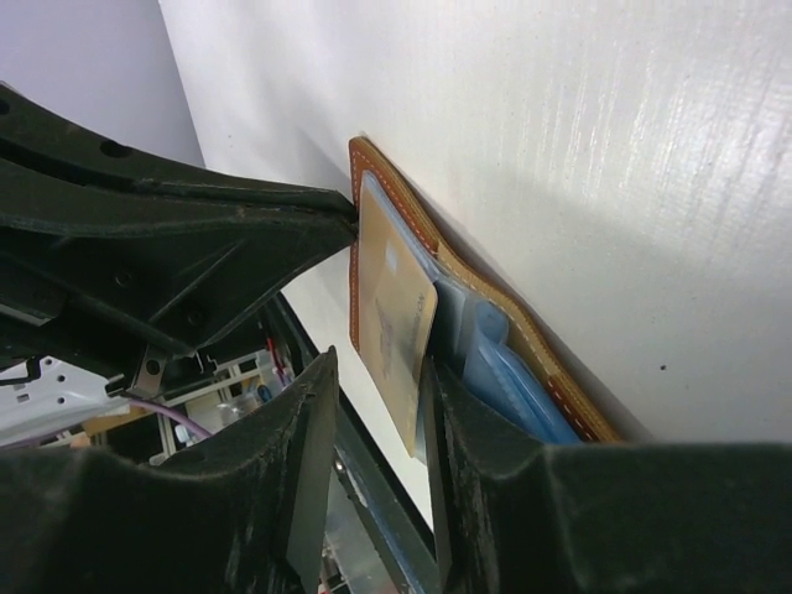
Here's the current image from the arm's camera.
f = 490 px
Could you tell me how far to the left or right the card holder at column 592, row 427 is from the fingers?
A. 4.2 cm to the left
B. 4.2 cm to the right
B.
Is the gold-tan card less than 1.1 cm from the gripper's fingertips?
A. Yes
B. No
B.
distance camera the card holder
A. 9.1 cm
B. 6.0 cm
A.
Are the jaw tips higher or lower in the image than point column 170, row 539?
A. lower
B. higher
B.
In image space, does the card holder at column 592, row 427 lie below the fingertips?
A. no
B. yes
B.
